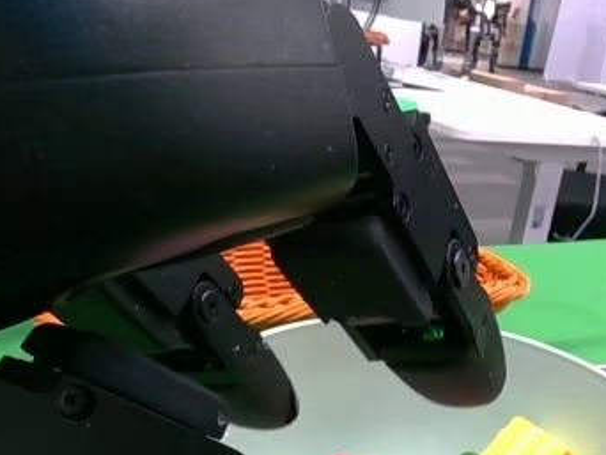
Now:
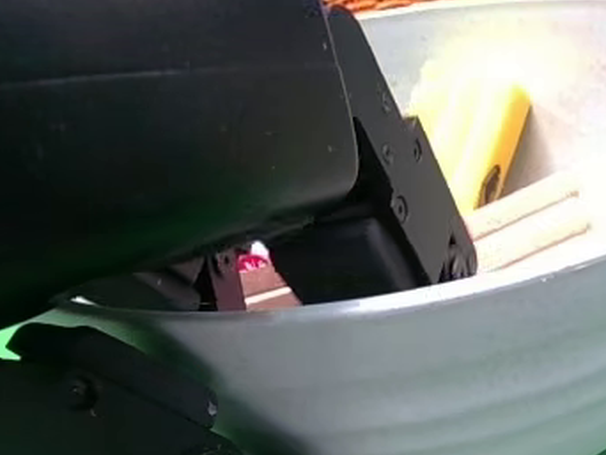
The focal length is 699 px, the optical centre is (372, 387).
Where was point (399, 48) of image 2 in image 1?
hidden
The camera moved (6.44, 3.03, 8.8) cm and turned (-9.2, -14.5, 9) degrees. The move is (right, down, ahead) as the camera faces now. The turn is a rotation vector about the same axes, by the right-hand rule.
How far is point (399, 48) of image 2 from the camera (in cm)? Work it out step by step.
Match in image 1: hidden, so can't triangulate
Depth by eye: about 26.8 cm
